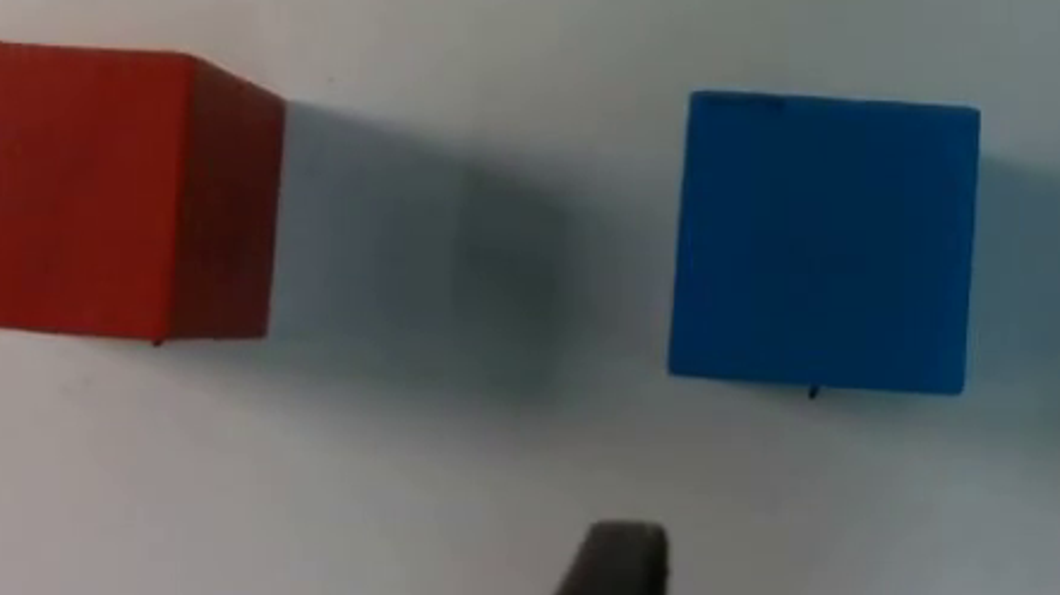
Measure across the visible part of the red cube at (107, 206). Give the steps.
True size ≈ 4.9 cm
Edge pixels: (99, 336), (117, 49)
Size in the image = √((117 − 99)² + (336 − 49)²) = 288 px
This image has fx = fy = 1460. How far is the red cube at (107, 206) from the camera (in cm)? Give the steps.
Depth = focal length × true size ÷ size in the image = 1460 × 4.9 ÷ 288 = 24.8 cm
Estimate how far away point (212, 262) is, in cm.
26.6
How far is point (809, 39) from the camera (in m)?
0.30
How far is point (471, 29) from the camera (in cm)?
30.2
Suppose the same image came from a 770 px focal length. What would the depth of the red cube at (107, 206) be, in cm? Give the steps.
Depth = focal length × true size ÷ size in the image = 770 × 4.9 ÷ 288 = 13.1 cm
